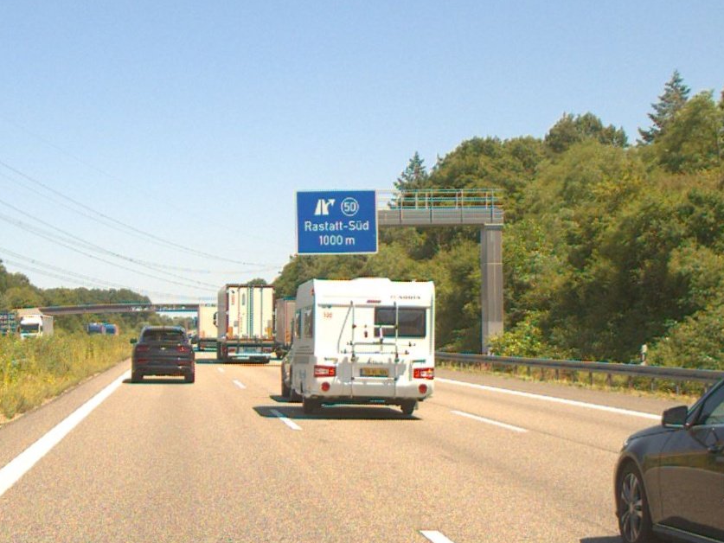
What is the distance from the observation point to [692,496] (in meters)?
9.33

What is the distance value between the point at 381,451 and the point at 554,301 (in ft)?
163

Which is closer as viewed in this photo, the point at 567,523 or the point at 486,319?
the point at 567,523

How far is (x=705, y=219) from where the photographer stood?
51.1 m

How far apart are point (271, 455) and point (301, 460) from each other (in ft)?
2.46

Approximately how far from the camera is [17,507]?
1188 centimetres

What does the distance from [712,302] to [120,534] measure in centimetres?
3969

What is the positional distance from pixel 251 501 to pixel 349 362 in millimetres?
11903

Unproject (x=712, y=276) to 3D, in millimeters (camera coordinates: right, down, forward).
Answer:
(11394, 174, 47332)

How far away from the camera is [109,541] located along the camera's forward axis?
998 centimetres

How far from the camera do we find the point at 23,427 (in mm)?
21711

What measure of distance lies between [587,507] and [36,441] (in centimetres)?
879

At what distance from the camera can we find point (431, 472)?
1566 cm

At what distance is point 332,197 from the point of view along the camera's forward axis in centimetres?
6861

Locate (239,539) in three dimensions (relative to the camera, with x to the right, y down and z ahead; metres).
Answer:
(-0.91, 1.89, 10.29)

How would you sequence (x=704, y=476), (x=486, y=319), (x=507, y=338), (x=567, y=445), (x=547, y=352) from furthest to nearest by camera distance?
(x=486, y=319)
(x=507, y=338)
(x=547, y=352)
(x=567, y=445)
(x=704, y=476)

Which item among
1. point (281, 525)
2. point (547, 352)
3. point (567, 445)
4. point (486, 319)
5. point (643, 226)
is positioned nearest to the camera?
point (281, 525)

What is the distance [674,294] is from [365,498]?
41149 millimetres

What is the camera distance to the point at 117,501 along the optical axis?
41.2 feet

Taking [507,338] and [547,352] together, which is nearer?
[547,352]

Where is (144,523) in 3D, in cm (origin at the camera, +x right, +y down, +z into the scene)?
(-172, 191, 1093)

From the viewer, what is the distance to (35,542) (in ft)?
32.5

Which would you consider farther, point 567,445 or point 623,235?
point 623,235
